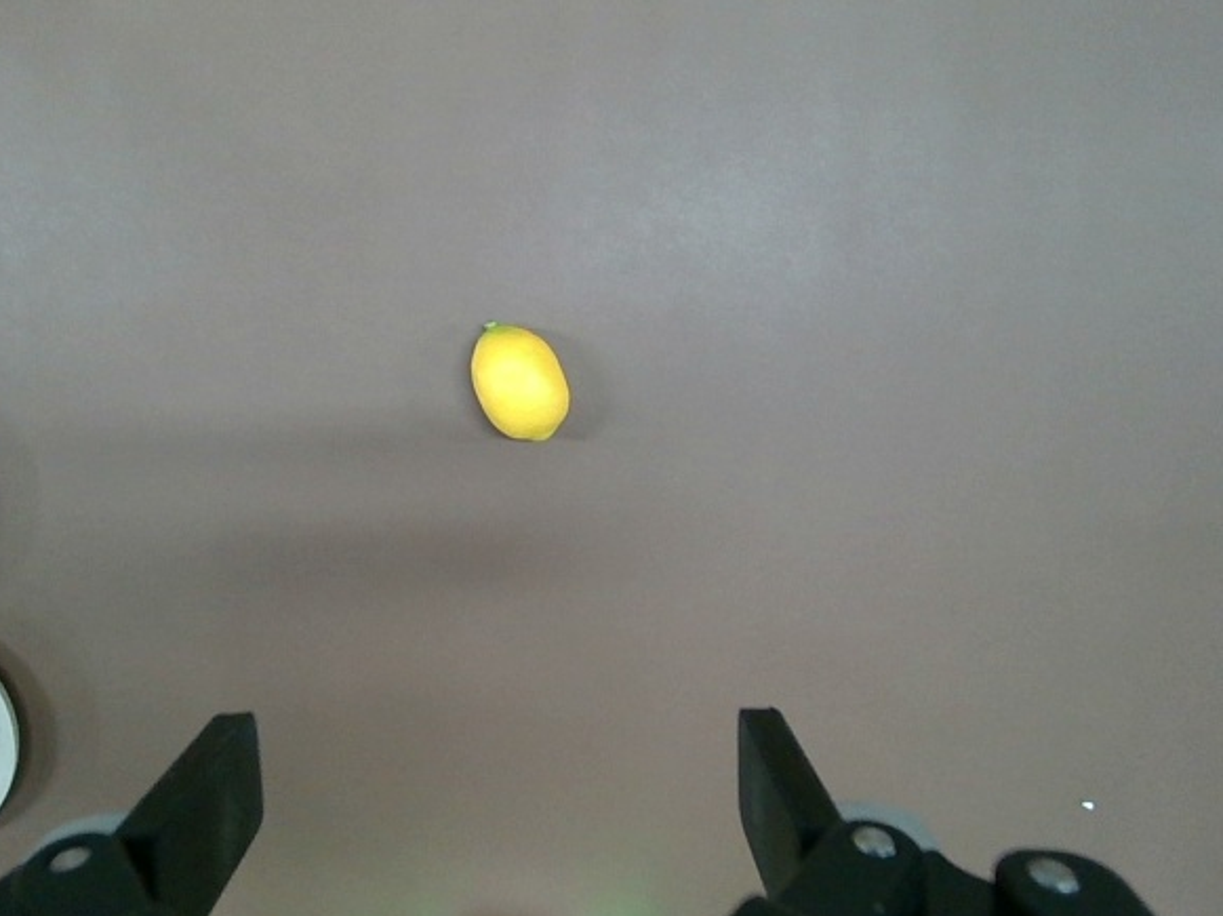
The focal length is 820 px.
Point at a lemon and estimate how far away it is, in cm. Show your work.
Location: (514, 363)
Endpoints: (520, 327), (520, 439)
Size in the image = 439 - 327 = 112 px
Actual size ≈ 7.7 cm
Distance = focal length · actual size / size in the image = 820 · 7.7 / 112 = 56.4 cm
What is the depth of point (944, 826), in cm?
65.6
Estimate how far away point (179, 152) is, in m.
0.602
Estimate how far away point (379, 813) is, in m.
0.672
